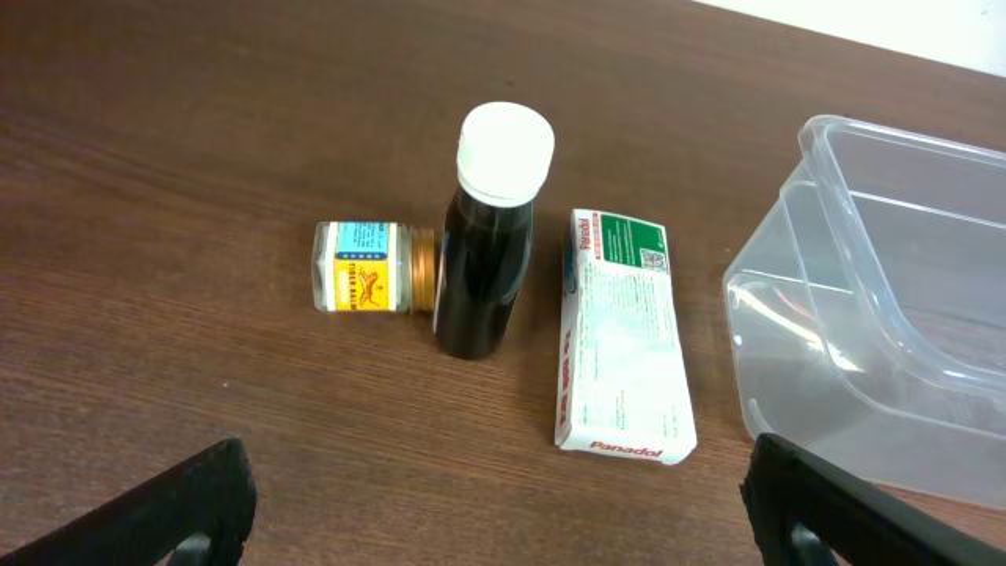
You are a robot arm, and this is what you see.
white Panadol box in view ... yep
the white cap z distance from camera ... 159 mm
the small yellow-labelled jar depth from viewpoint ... 211 mm
